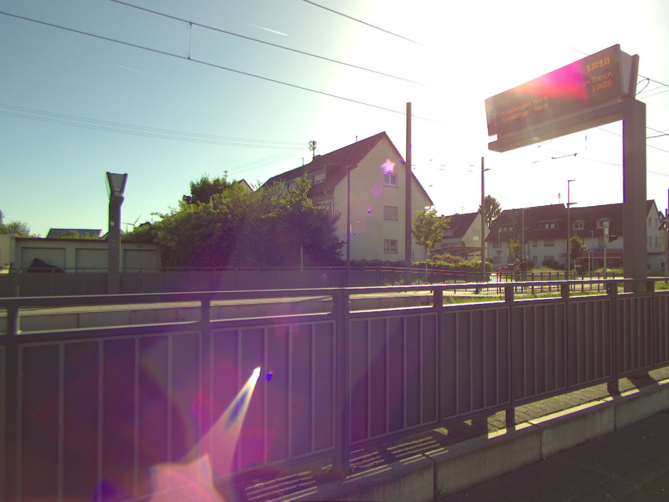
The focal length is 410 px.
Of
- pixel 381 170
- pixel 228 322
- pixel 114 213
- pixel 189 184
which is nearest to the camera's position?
pixel 228 322

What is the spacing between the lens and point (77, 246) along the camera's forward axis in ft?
88.6

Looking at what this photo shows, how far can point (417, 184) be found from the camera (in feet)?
122

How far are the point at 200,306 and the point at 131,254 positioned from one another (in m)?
21.6

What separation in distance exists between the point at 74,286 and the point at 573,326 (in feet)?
39.3

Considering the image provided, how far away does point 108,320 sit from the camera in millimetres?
9155

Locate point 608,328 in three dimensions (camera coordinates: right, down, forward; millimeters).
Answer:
(2463, 668, 3671)

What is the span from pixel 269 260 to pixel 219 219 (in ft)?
16.7

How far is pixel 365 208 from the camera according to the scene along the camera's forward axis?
111ft

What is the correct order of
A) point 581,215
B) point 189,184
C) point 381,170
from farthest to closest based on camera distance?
point 581,215
point 189,184
point 381,170

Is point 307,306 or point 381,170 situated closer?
point 307,306

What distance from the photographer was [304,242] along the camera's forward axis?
25216 mm

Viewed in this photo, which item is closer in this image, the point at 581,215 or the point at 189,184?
the point at 189,184

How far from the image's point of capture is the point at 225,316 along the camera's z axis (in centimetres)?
1037

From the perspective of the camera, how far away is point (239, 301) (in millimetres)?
10658

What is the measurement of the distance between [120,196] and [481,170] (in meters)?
29.4

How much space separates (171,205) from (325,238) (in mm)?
9672

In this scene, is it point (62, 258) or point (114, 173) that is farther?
point (62, 258)

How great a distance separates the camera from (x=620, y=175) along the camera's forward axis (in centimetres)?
412

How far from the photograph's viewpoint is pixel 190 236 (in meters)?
22.5

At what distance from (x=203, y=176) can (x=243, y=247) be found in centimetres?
2196

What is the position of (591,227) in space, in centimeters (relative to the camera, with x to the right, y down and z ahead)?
(4100, -365, 6540)

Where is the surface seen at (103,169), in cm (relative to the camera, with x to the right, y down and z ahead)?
(-558, -190, 1001)
